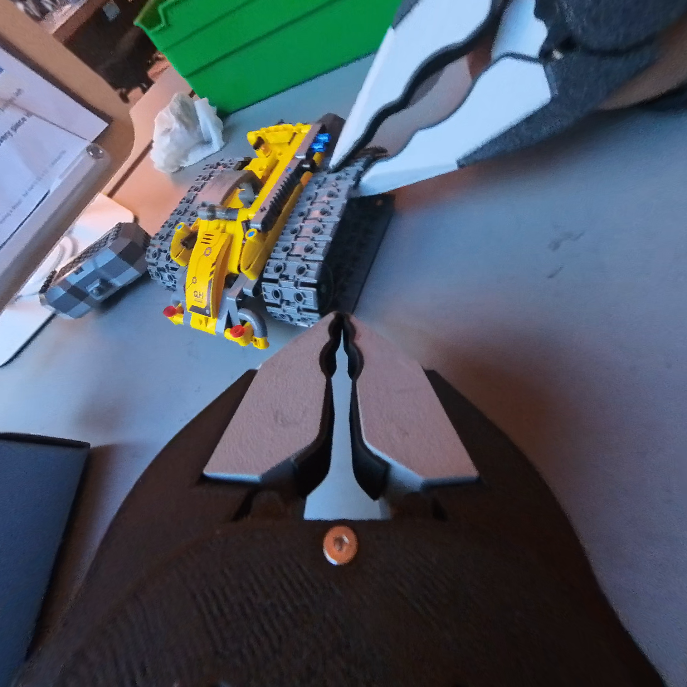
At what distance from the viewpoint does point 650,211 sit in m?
0.15

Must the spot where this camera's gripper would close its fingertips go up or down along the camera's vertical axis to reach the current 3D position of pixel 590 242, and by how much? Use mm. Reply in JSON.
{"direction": "up", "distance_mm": 40}

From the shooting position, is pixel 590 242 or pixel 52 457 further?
pixel 52 457

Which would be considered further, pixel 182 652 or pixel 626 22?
pixel 626 22

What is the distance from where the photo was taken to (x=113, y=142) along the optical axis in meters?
0.29

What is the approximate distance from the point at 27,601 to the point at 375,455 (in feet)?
0.80

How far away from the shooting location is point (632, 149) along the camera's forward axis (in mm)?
169

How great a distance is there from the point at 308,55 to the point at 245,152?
12.5 centimetres

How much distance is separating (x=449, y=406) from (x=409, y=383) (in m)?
0.01

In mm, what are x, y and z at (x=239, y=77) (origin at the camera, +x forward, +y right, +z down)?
(335, -120, -309)

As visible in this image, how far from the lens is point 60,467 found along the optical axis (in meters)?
0.19

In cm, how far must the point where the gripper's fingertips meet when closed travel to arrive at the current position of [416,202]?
11.8

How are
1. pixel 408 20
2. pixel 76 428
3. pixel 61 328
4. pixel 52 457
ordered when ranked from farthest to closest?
pixel 61 328
pixel 76 428
pixel 52 457
pixel 408 20

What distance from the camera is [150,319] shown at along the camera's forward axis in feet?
0.85

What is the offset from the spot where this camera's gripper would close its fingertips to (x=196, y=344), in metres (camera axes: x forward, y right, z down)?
(0.075, -0.115, 0.016)

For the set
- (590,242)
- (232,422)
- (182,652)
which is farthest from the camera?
(590,242)

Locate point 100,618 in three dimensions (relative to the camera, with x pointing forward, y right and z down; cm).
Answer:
(4.4, -3.7, 4.2)

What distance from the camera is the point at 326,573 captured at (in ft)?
0.15

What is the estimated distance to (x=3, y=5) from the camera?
0.24 meters

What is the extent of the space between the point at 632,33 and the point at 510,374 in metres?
0.14

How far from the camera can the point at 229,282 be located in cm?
16.5

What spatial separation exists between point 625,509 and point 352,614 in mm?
129

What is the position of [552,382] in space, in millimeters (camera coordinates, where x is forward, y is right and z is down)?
(136, 99, 19)

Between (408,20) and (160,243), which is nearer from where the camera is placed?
(408,20)

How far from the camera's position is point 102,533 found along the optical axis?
0.606 feet

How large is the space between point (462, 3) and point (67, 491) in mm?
342

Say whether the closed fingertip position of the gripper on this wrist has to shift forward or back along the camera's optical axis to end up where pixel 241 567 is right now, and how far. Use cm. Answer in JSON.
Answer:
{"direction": "back", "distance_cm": 10.5}
